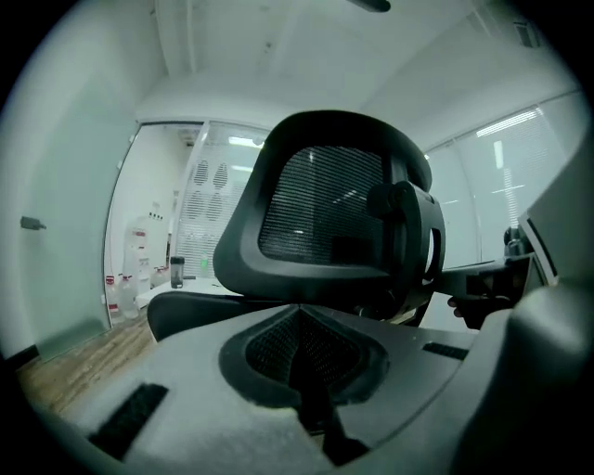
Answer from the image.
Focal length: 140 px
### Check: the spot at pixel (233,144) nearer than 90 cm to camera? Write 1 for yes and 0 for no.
0

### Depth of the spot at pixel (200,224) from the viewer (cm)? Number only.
115.0

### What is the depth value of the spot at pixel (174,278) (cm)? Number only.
69.3

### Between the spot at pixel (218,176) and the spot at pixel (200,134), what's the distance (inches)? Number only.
21.6

